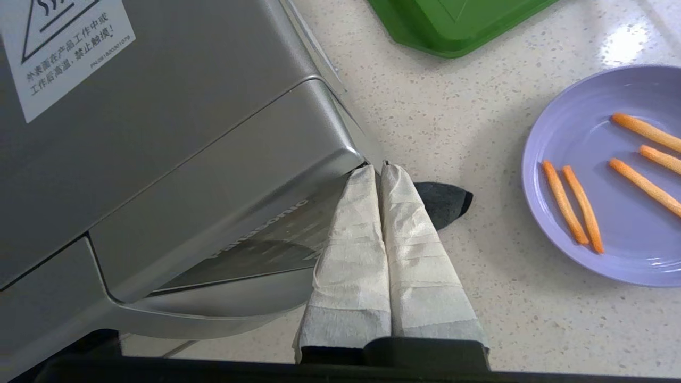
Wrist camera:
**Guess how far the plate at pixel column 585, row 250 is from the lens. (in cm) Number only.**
31.1

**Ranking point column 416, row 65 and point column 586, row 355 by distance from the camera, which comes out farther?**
point column 416, row 65

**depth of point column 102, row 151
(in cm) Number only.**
14.0

